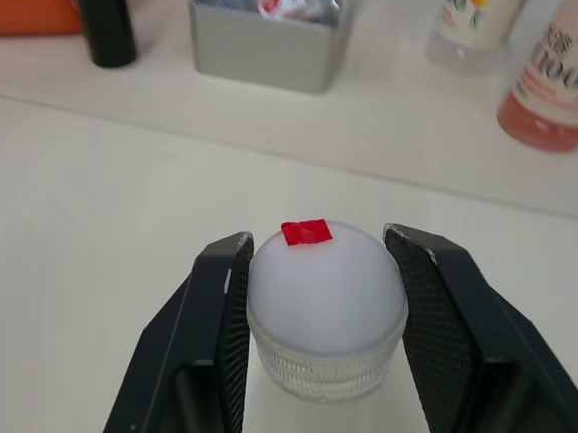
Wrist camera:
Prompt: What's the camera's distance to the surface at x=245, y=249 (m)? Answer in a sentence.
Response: The distance from the camera to the surface at x=245, y=249 is 0.087 m.

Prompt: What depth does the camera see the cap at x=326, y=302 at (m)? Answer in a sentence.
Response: Relative to the camera, the cap at x=326, y=302 sits at a depth of 0.078 m.

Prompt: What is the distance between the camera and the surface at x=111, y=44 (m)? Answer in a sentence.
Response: The range from the camera to the surface at x=111, y=44 is 0.291 m.

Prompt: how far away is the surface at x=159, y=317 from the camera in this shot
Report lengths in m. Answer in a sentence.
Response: The image puts the surface at x=159, y=317 at a depth of 0.066 m.

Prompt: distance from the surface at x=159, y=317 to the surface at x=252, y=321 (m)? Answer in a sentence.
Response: The surface at x=159, y=317 and the surface at x=252, y=321 are 0.022 m apart.

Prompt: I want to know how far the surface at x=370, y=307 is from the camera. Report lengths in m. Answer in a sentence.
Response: The distance from the camera to the surface at x=370, y=307 comes out to 0.079 m.

